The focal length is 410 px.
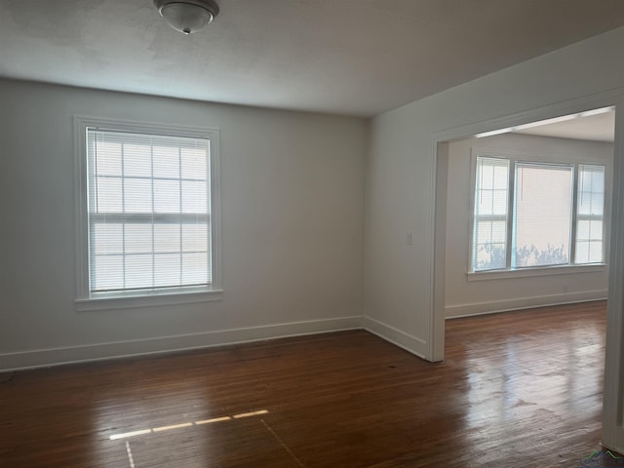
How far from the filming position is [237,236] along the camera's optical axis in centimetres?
447

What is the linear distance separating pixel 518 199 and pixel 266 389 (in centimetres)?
469

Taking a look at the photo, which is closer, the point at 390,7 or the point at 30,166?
the point at 390,7

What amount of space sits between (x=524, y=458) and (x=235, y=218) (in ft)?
10.7

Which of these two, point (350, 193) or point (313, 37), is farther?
point (350, 193)

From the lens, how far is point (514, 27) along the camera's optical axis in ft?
8.06

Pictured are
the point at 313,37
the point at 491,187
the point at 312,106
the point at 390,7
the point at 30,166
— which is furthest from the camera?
the point at 491,187

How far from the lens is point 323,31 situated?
254cm

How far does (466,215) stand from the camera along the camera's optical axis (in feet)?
18.5

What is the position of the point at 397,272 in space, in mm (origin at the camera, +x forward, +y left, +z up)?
(4527, -936, -423)

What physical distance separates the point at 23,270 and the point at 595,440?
4.62 m

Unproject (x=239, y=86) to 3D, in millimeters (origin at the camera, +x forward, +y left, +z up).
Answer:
(3674, 647, 1315)

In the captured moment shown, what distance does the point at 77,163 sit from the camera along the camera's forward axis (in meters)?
3.82

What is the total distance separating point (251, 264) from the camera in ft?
14.9

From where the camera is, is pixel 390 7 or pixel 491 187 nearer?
pixel 390 7

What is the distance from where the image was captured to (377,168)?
4.84 meters

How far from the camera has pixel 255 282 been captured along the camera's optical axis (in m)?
4.58

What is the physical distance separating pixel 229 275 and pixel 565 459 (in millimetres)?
3250

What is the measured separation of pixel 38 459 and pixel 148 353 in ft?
5.76

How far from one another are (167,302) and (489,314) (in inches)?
171

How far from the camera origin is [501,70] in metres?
3.20

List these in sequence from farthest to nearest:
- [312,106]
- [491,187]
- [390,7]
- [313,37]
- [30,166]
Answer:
[491,187] → [312,106] → [30,166] → [313,37] → [390,7]

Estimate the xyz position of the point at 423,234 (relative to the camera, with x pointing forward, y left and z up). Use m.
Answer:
(4.09, -1.11, 0.00)
